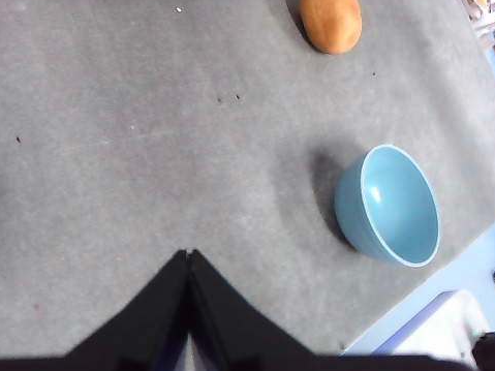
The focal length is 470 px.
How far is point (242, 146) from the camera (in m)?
0.44
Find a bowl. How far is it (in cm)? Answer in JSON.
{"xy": [388, 216], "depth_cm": 50.8}
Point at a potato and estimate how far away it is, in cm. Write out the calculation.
Pixel: (330, 10)
Opposite edges: (303, 20), (358, 2)
Size in the image = sqrt((358 - 303)^2 + (20 - 2)^2) = 58 px
Real size: about 6.4 cm
Distance = focal length * real size / size in the image = 470 * 6.4 / 58 = 51.9 cm
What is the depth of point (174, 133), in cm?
39.6
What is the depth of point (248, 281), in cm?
39.4
